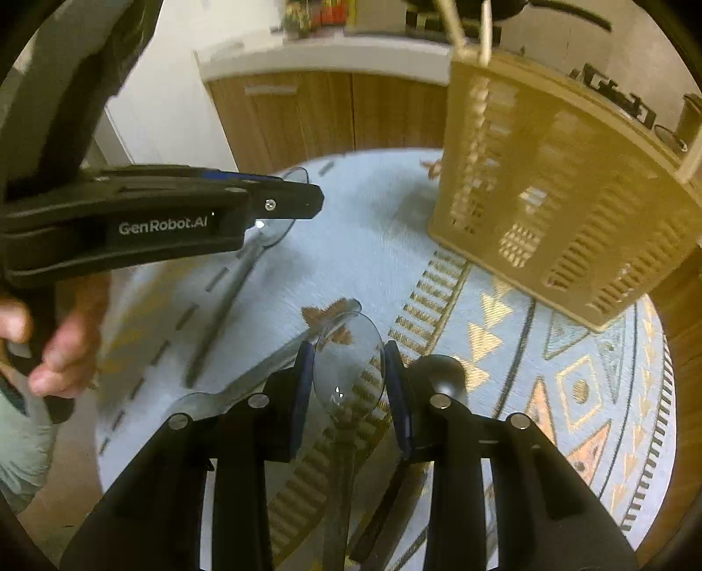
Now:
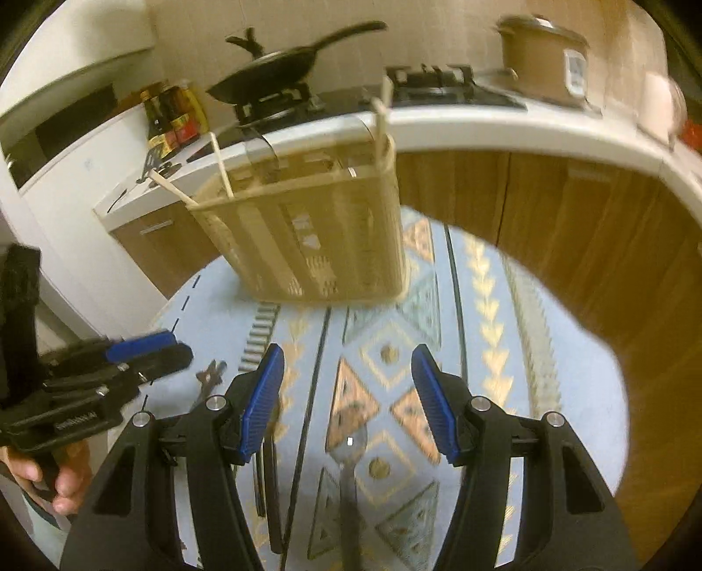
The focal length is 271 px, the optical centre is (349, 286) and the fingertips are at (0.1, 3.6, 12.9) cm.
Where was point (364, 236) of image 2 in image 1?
[657, 258]
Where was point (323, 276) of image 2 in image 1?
[570, 262]
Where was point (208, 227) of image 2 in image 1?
[469, 102]
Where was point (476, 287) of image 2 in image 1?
[645, 354]
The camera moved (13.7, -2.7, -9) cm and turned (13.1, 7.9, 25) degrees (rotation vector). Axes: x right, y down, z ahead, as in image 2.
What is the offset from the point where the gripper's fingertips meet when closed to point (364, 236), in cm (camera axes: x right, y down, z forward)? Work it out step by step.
Same point in image 1: (657, 258)
Lens distortion: too large to triangulate
Estimated depth ≈ 20.3 cm
Right of the camera = (x − centre x) × depth ÷ focal length = (364 − 349) × 20.3 ÷ 271 = 1.1 cm
Down from the camera = (y − centre y) × depth ÷ focal length = (236 − 286) × 20.3 ÷ 271 = -3.7 cm
From the fingertips = (right, down, depth) − fingertips = (1.1, -3.7, 20.3) − (0.1, 3.6, 12.9) = (1.0, -7.3, 7.4) cm
Between the fingers? no
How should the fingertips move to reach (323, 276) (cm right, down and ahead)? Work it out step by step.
Same point in image 1: (570, 262)
Lens distortion: too large to triangulate
Estimated depth ≈ 24.6 cm
Right of the camera = (x − centre x) × depth ÷ focal length = (323 − 349) × 24.6 ÷ 271 = -2.4 cm
Down from the camera = (y − centre y) × depth ÷ focal length = (276 − 286) × 24.6 ÷ 271 = -0.9 cm
From the fingertips = (right, down, depth) − fingertips = (-2.4, -0.9, 24.6) − (0.1, 3.6, 12.9) = (-2.5, -4.5, 11.7) cm
Between the fingers? no
